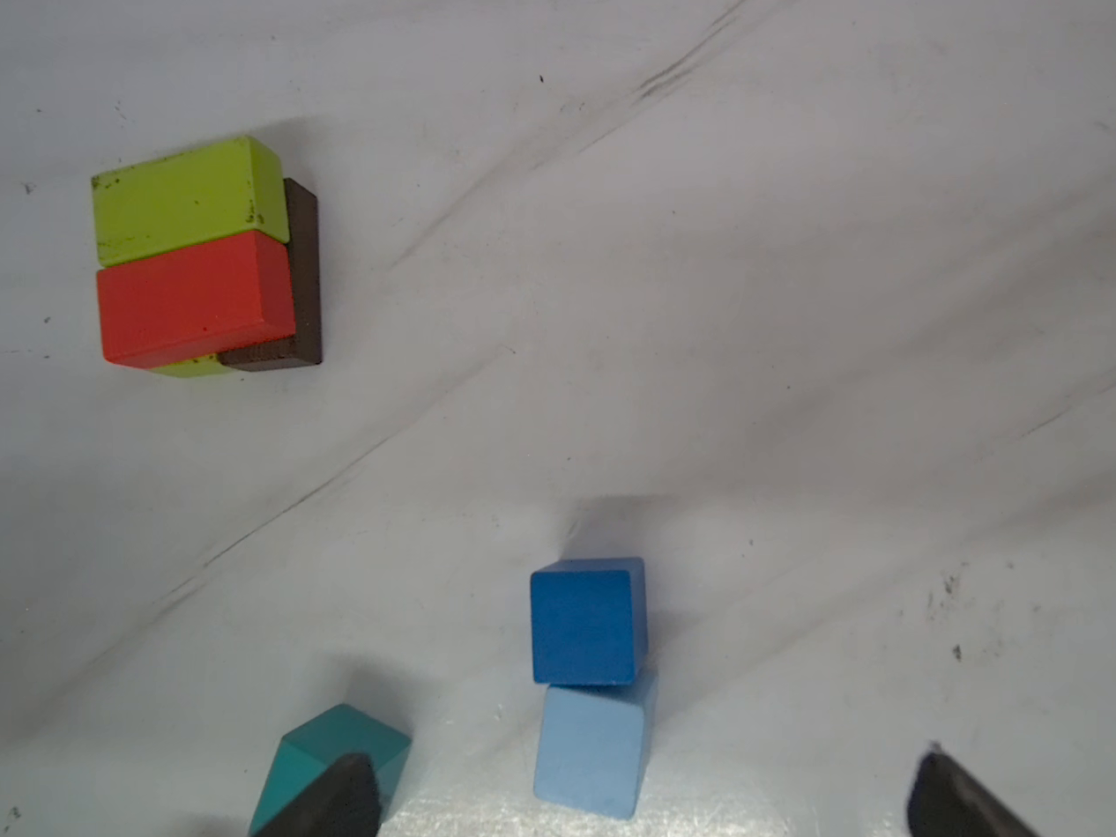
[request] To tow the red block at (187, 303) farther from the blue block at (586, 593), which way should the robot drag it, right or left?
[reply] Left.
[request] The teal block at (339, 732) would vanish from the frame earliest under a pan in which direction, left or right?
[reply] Right.
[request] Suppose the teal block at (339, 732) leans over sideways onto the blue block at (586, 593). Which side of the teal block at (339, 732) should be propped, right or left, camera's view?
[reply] Right.
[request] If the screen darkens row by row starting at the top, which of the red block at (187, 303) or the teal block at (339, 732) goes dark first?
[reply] The red block.
